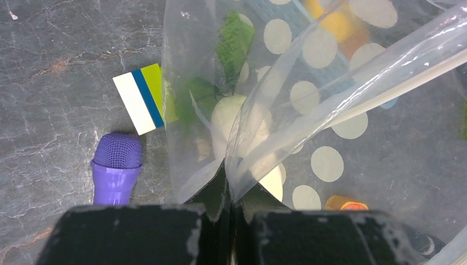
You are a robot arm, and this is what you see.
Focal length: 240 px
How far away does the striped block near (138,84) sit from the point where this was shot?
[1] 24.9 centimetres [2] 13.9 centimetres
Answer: 1
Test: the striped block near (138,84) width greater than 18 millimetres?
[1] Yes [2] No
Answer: 1
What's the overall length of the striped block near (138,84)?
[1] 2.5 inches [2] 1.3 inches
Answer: 1
